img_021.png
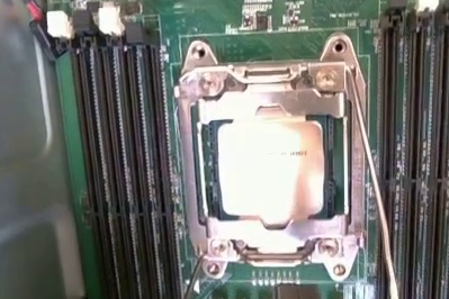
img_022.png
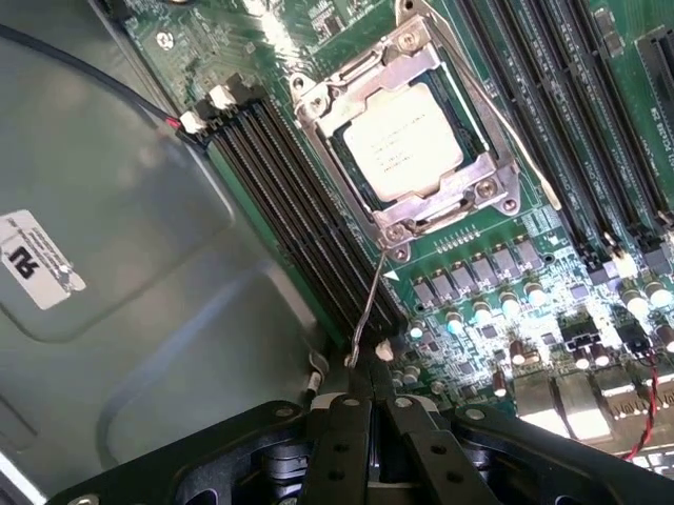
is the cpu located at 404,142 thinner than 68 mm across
Yes.

